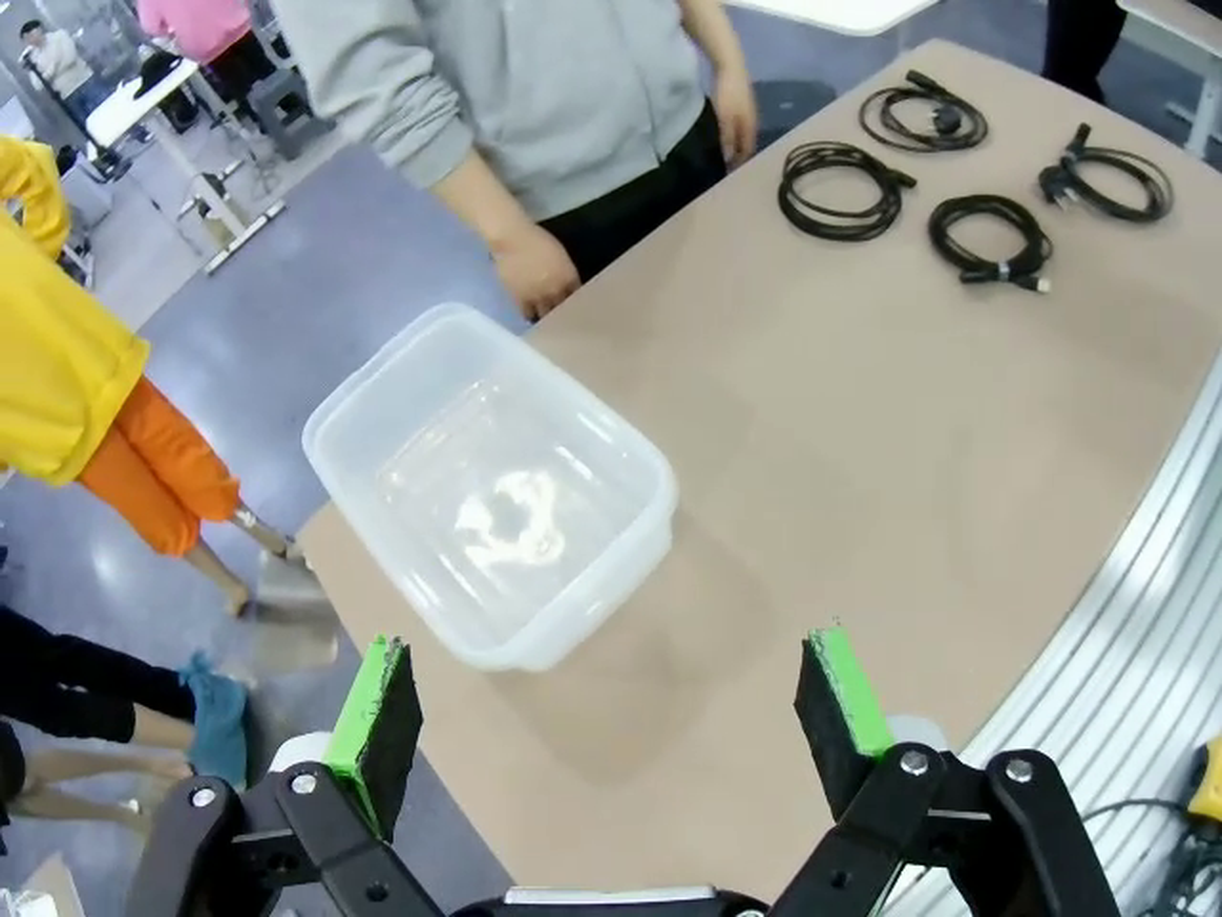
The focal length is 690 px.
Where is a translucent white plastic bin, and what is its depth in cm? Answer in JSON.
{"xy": [503, 495], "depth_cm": 65.4}
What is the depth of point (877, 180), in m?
0.74
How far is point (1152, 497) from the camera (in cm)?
61.7
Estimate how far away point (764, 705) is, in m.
0.51
